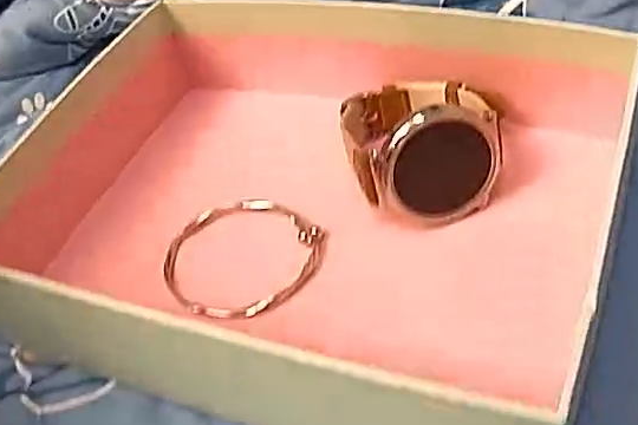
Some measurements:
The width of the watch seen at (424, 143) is 49mm.
